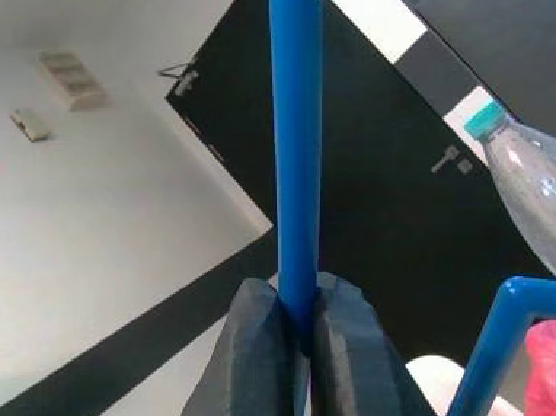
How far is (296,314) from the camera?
90 mm

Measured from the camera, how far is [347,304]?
9.0 centimetres

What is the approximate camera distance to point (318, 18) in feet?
0.258

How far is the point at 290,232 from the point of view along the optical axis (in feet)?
0.292

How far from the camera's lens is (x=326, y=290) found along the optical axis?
9.3 cm
